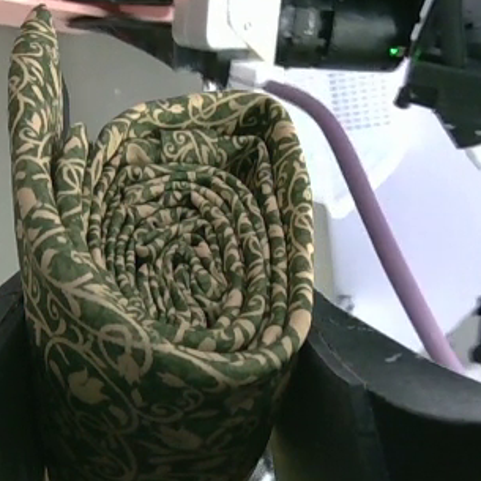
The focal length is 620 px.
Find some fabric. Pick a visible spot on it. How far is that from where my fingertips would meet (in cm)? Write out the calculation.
Where the fingertips would meet: pixel (158, 268), depth ≈ 14.9 cm
Fabric: pixel (166, 246), depth ≈ 11.3 cm
Forward = object depth − fingertip depth = 11.3 − 14.9 = -3.6 cm
Right of the fingertips ≈ 0.1 cm
Down from the fingertips ≈ -0.8 cm
Total distance = √(forward² + right² + down²) = √((-3.6)² + 0.1² + (-0.8)²) = 3.7 cm
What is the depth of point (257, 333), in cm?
9.6
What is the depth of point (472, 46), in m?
0.321
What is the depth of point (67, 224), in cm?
9.6
